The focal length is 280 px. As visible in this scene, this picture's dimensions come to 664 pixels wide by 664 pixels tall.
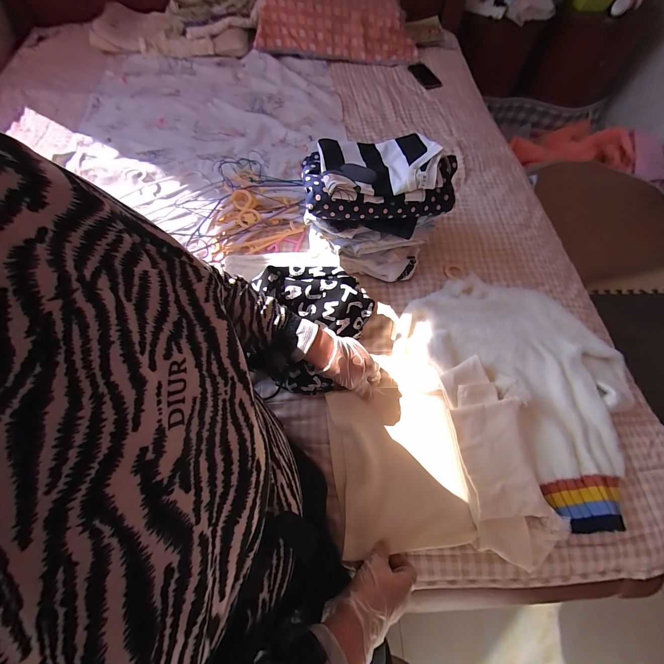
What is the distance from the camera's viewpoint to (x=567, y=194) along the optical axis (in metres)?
1.349

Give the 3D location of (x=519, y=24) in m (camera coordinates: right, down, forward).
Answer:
(0.836, -1.367, 1.256)

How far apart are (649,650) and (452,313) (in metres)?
1.152

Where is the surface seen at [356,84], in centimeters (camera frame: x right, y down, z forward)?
(9.7, -96.2, 109.6)

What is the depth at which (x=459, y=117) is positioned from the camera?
1.007 meters

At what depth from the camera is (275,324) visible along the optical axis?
1.378ft

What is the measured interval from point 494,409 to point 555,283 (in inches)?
16.46

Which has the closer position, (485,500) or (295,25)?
(485,500)

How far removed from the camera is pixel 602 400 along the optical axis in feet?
1.710

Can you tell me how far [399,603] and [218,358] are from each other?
0.393m

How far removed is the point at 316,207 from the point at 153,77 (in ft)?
3.496

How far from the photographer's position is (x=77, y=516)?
0.149m

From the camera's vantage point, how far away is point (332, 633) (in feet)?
1.016

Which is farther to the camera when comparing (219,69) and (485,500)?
(219,69)

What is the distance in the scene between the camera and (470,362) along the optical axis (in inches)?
20.29

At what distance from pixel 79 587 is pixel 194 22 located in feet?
5.200

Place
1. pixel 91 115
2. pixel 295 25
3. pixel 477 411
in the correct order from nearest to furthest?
pixel 477 411 < pixel 91 115 < pixel 295 25

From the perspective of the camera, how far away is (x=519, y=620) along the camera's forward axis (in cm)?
81.2

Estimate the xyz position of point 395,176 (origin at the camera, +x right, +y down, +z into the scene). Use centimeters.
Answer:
(11.1, -27.0, 49.1)

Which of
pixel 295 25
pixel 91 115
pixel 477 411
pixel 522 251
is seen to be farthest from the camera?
pixel 295 25

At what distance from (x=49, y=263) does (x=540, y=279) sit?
0.847 m

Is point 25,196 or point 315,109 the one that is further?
point 315,109

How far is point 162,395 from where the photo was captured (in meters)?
0.184
